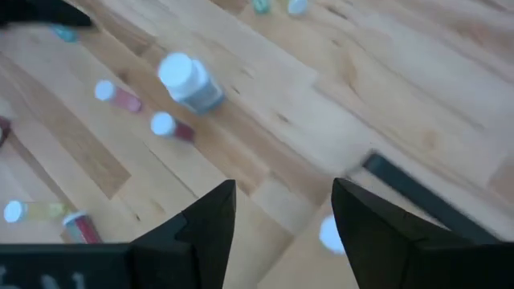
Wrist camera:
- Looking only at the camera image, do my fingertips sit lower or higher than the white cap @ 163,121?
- The fingertips are lower in the camera image.
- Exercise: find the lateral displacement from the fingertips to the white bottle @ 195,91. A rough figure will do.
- Roughly 0.08 m left.
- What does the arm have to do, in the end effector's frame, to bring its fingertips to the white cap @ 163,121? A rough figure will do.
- Shift 0.12 m left, 0.02 m down and 0.19 m forward.
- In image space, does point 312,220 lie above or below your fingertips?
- Point 312,220 appears below the fingertips in the picture.
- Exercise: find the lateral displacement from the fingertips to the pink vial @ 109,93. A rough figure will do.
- Roughly 0.19 m left.
